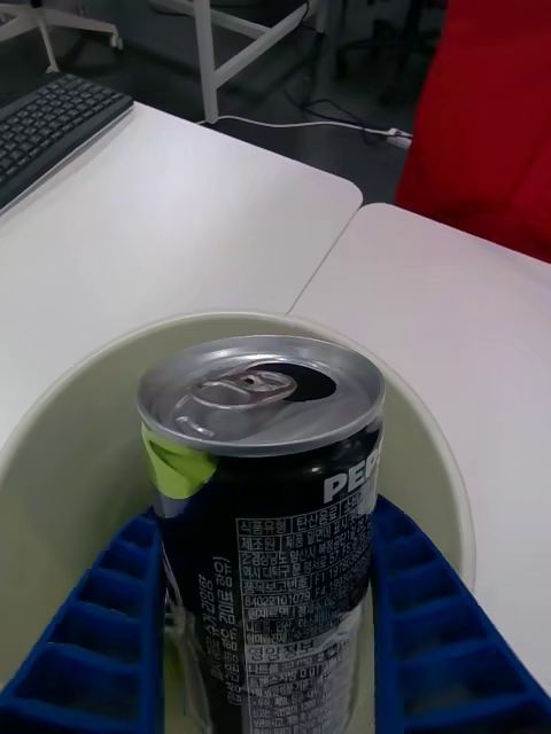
How far is point x=514, y=562 to point x=125, y=2? Answer in centimeters.
Answer:
322 cm
Out of point x=514, y=562 and point x=95, y=451, which is closer in?
Answer:
point x=95, y=451
Distance from camera: which is greater, point x=59, y=332 or point x=94, y=67?
Answer:
point x=94, y=67
point x=124, y=173 vs point x=125, y=2, which is further away
Answer:
point x=125, y=2
Point x=124, y=173 to point x=59, y=332, how far? Answer in centimeters.
Answer:
27 cm
Along the viewing direction, how far away is point x=357, y=32? Answer in centimeters.
Answer:
236 cm
